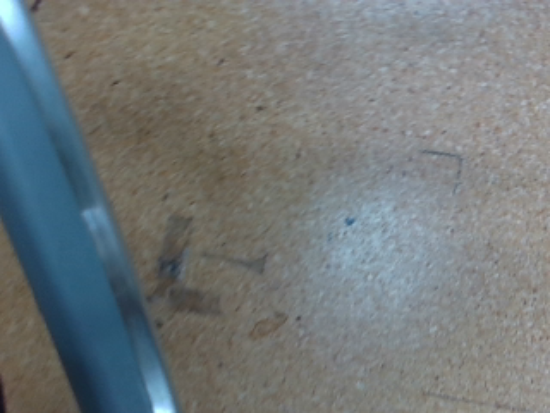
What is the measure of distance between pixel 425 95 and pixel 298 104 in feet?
0.163

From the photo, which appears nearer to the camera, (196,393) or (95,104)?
(95,104)

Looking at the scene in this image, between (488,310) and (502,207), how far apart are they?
4.5cm

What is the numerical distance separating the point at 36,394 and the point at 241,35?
0.195 meters

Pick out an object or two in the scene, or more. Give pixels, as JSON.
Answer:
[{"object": "blurred grey-blue bar", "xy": [78, 241]}]

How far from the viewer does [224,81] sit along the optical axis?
21.1cm

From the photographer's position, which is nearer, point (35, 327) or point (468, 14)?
point (468, 14)

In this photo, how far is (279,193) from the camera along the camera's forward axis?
221 mm

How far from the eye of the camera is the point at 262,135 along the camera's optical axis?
21.5cm

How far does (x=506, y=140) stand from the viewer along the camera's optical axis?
0.678 ft

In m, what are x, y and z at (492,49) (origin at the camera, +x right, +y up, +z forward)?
(0.078, 0.059, 0.199)

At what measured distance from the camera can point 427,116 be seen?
0.680ft

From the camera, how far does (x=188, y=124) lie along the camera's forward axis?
217mm

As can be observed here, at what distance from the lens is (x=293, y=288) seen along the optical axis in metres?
0.230

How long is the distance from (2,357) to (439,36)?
0.793 ft

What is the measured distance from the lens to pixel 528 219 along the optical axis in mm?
213

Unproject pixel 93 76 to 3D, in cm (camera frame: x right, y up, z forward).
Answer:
(-7.8, 5.3, 21.6)
